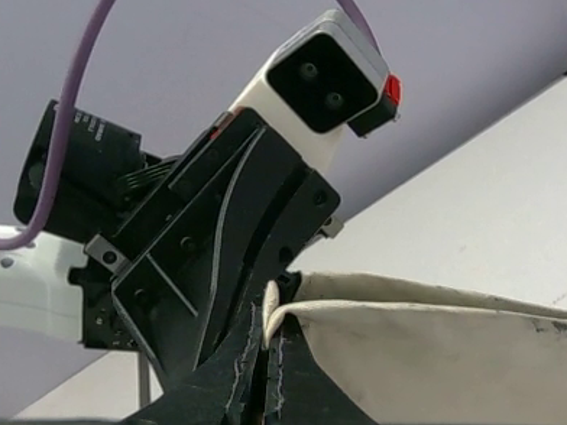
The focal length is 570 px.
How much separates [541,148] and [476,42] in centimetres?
16.8

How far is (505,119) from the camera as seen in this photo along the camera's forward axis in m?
0.705

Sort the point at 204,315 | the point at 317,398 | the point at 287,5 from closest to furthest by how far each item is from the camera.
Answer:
1. the point at 317,398
2. the point at 204,315
3. the point at 287,5

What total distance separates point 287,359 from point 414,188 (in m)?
0.622

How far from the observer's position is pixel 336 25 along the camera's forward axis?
0.227m

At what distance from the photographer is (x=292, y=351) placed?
10.8 centimetres

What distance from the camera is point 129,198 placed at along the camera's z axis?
25.3 centimetres

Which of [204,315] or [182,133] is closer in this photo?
[204,315]

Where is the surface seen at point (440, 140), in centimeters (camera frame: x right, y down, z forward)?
(21.2, -9.6, 77.3)

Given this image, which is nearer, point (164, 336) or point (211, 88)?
point (164, 336)

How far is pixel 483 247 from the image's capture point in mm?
573

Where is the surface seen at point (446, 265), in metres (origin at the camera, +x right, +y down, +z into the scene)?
(0.168, 0.055, 0.581)

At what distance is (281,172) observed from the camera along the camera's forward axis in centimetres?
22.9

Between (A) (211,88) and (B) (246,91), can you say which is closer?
(B) (246,91)

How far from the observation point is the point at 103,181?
0.826ft

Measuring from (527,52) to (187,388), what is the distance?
0.756m

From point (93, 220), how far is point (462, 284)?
402 millimetres

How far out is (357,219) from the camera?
0.724 metres

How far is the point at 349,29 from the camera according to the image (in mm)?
231

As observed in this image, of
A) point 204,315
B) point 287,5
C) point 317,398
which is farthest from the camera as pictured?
point 287,5

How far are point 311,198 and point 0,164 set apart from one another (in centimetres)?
54.1

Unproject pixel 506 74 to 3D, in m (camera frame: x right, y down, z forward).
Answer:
(0.289, -0.178, 0.741)
